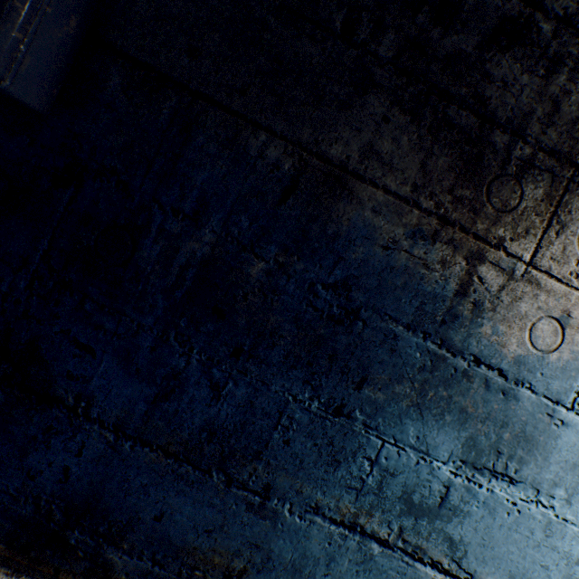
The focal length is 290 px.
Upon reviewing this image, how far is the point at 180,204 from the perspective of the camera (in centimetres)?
84

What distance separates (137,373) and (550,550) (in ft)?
4.60

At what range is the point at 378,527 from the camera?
0.89 meters

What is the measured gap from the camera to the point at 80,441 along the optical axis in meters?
0.85

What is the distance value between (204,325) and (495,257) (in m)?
0.90

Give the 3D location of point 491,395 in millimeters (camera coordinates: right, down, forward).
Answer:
(625, 329, 895)

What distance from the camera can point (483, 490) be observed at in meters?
0.90

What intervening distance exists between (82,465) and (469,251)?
4.31 ft

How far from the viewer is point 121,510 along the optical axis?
33.8 inches

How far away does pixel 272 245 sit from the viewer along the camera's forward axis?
85 centimetres

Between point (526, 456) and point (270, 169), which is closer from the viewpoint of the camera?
point (270, 169)

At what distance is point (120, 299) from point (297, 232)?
55cm

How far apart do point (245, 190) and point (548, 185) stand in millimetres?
918

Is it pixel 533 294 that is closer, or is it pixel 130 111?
pixel 130 111

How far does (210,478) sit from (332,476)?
37cm

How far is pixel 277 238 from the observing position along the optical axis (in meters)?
0.85

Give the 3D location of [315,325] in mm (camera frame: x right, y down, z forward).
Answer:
(77, 107, 864)

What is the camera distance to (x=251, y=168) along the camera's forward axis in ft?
2.76

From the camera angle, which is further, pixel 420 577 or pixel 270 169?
pixel 420 577

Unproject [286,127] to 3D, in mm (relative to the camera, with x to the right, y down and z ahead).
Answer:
(-9, -472, 842)

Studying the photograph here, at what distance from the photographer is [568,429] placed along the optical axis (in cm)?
91
